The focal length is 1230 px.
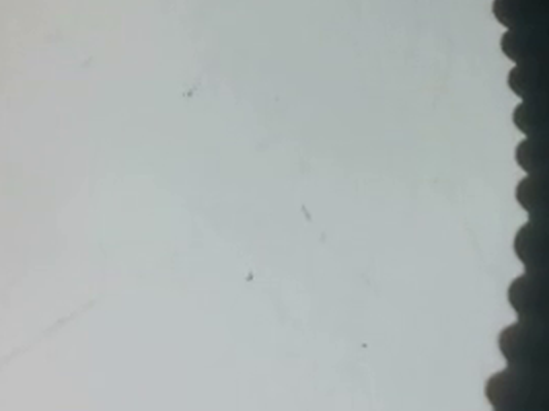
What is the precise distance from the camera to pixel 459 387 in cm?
35.8

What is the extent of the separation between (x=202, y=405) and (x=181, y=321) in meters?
0.024

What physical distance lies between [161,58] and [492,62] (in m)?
0.099

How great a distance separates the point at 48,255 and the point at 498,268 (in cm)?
13.0

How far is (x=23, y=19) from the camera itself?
343 mm

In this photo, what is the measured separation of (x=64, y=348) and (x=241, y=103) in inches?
3.30

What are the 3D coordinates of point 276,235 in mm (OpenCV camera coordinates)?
(1, 8, 351)

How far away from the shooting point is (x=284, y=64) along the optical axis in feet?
1.169

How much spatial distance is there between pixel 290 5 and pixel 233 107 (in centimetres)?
3.5

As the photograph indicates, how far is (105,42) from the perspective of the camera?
13.65 inches

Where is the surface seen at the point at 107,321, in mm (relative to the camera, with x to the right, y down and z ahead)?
(-45, 32, 340)

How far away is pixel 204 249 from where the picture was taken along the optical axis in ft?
1.137

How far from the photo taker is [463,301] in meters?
0.361

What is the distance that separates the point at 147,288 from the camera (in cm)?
34.3

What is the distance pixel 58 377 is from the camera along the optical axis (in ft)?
1.102

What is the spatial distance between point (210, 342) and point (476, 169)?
94mm

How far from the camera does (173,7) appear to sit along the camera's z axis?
0.351 metres

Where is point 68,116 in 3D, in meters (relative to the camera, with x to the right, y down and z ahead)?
(-0.056, -0.025, 0.343)
